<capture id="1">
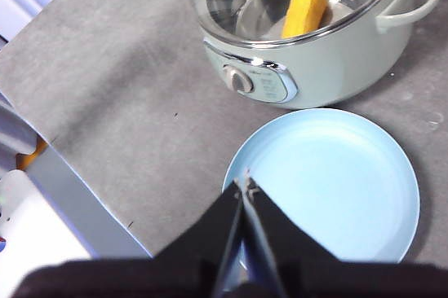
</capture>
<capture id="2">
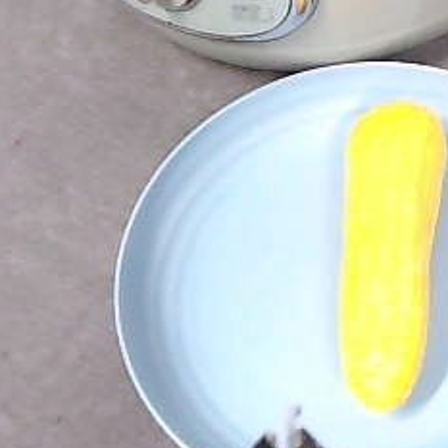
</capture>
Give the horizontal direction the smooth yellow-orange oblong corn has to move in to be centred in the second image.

Left.

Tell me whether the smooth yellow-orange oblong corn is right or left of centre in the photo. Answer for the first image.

Right.

